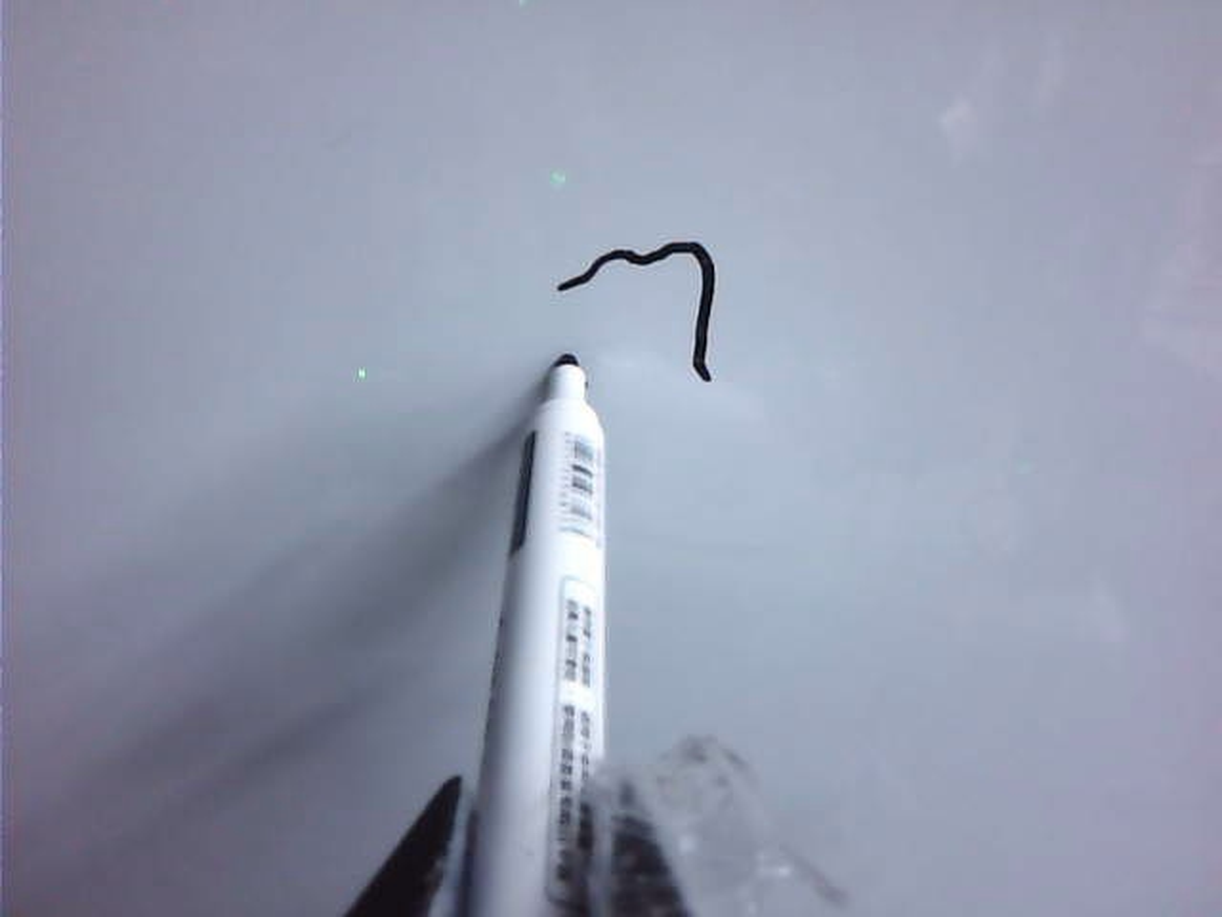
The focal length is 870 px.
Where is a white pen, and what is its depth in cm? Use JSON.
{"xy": [531, 826], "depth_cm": 9.0}
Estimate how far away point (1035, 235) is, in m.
0.150
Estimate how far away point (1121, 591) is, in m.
0.164
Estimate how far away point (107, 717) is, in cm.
20.5
